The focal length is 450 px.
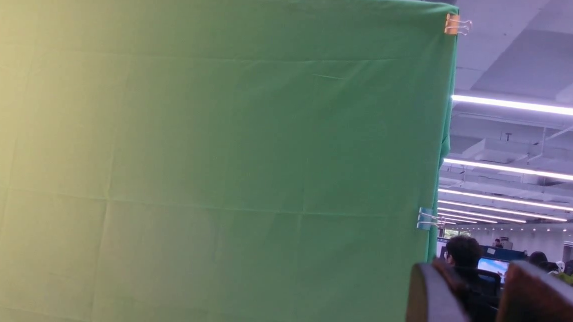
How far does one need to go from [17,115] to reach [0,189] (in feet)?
0.425

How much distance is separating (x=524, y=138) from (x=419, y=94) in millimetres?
5127

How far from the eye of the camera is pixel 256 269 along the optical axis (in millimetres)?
719

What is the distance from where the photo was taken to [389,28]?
732mm

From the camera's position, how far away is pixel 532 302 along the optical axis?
0.313 feet

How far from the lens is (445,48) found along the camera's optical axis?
2.340 feet

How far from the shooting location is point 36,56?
2.648 ft

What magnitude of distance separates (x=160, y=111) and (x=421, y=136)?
1.406ft

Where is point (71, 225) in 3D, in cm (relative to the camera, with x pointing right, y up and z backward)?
(-35.5, -10.8, -76.8)

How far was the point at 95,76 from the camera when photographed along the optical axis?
790 mm

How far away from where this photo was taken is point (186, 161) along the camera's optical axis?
0.756 m

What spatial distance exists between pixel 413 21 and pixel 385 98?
0.133 m

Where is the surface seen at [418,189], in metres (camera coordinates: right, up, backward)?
(0.204, -0.044, -0.693)

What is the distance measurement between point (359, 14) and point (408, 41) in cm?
9.1

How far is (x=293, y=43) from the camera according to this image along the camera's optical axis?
2.460ft

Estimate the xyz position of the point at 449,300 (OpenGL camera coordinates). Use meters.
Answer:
(0.033, -0.028, -0.090)

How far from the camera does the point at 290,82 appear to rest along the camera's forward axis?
2.439 feet

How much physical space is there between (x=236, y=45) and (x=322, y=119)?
192 millimetres
